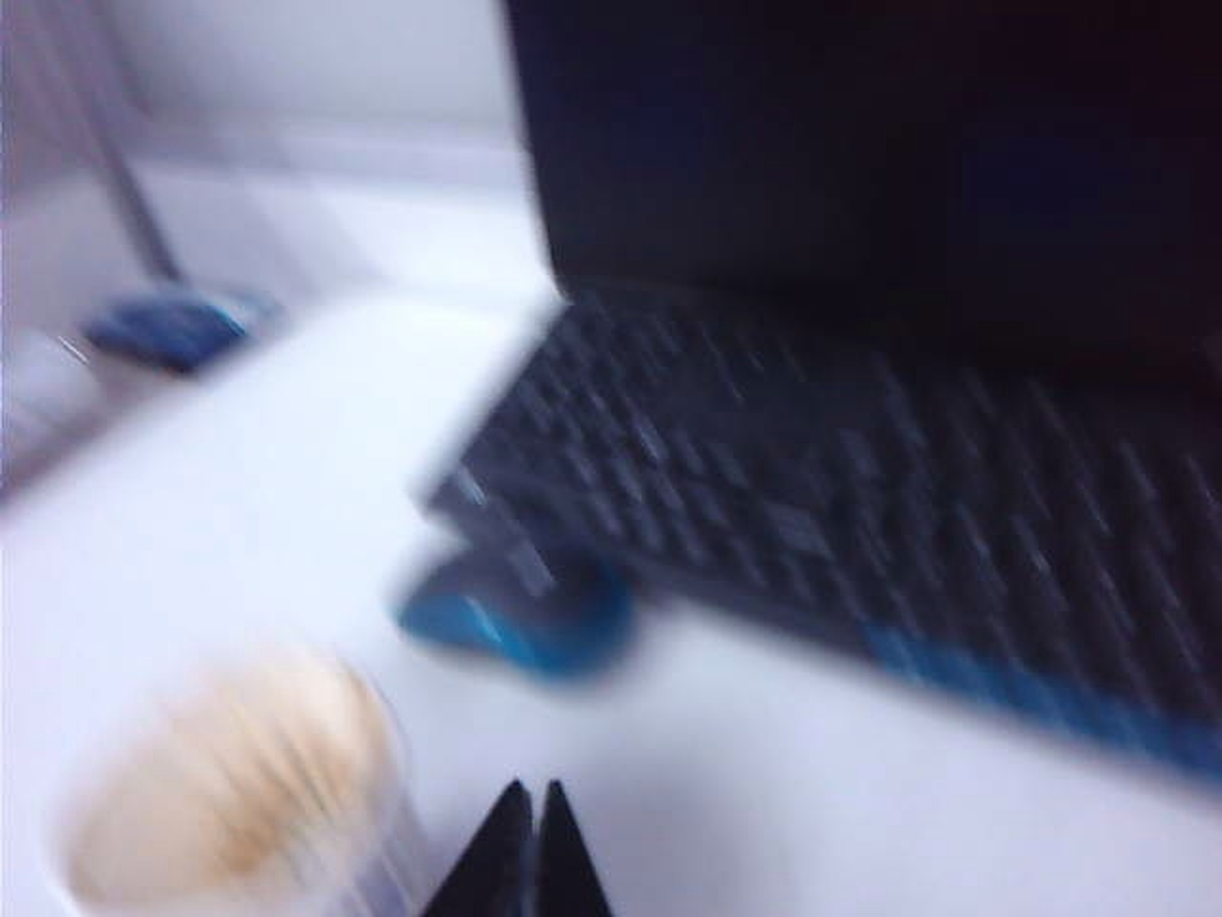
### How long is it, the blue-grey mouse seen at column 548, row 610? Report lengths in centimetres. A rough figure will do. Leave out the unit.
8

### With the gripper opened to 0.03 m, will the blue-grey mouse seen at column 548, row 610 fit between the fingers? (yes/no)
no

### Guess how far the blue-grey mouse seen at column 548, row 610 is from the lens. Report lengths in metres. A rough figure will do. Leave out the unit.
0.30

